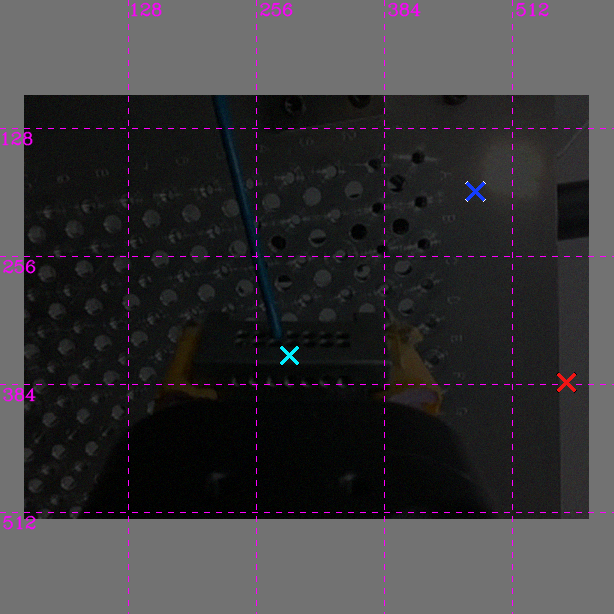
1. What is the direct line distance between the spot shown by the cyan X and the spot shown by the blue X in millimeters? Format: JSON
{"estimate_mm": 174}
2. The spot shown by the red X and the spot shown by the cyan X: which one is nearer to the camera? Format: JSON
{"estimate": "spot shown by the cyan X"}
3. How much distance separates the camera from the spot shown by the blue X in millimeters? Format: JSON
{"estimate_mm": 252}
